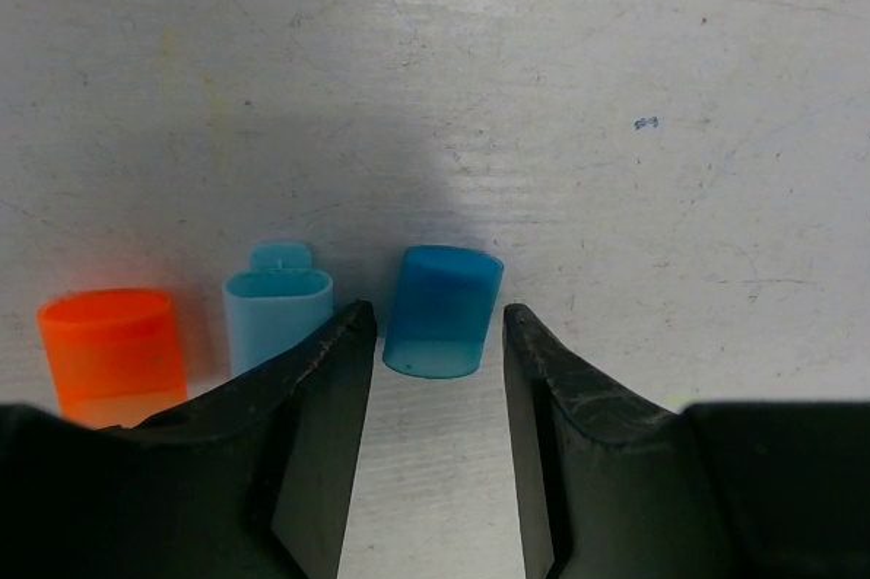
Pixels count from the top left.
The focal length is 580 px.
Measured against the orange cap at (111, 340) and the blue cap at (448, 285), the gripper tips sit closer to the blue cap.
